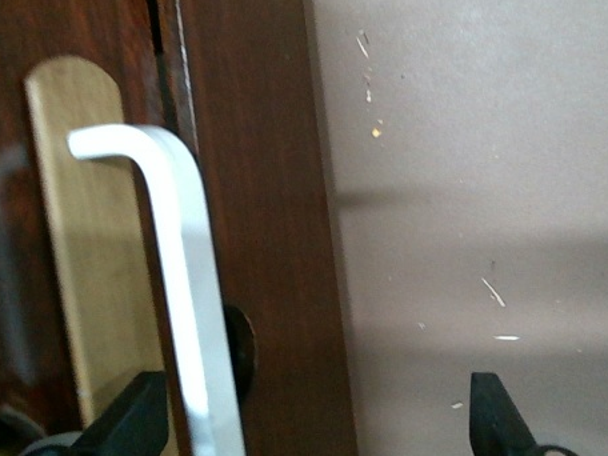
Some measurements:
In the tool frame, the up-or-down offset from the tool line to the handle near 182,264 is 4.6 cm up.
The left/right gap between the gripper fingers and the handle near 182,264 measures 3.3 cm left.
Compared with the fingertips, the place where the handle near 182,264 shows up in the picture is higher.
